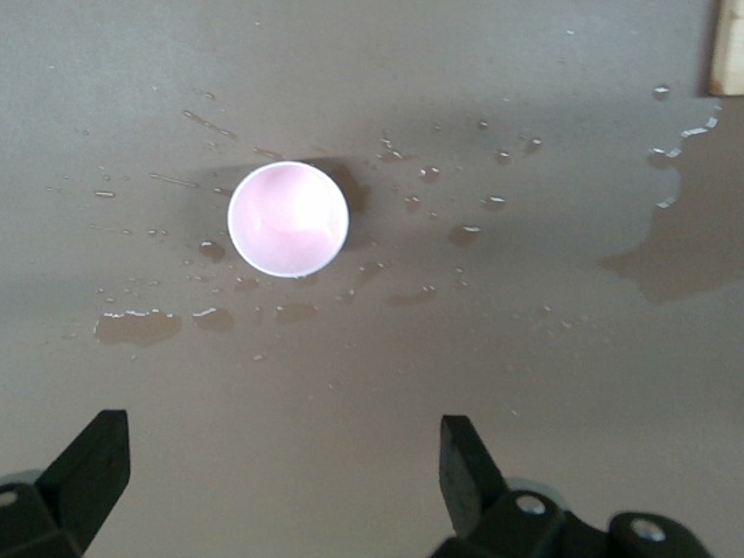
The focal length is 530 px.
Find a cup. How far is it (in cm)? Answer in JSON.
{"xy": [289, 209], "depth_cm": 36.6}
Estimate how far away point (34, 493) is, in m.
0.11
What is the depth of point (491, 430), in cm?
48.9
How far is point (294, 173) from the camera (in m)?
0.34
